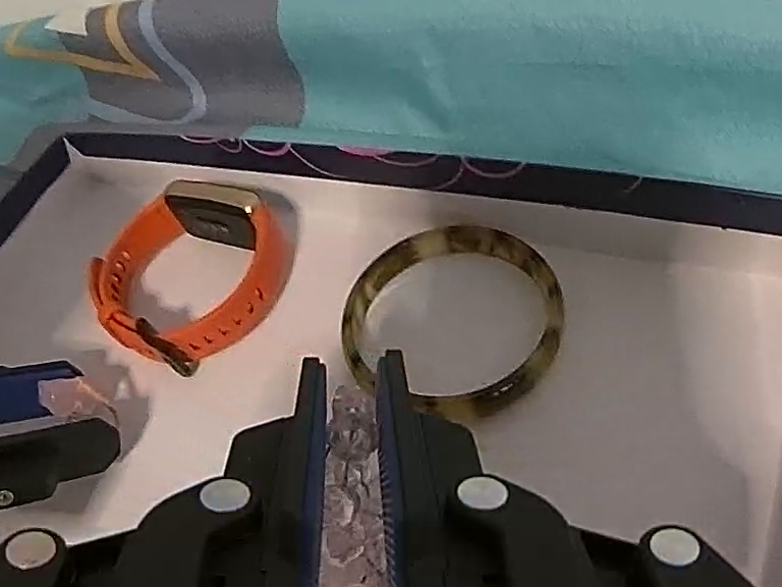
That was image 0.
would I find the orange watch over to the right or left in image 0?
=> left
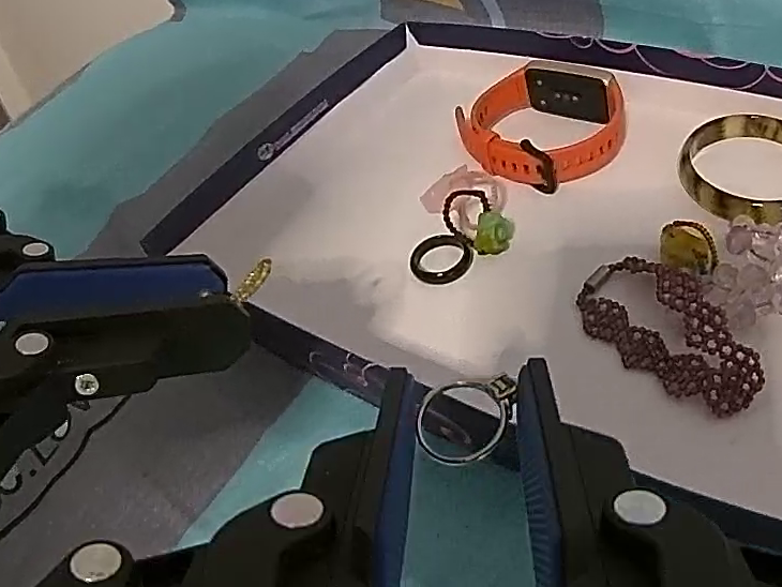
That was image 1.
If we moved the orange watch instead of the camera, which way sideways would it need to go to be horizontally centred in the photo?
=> left
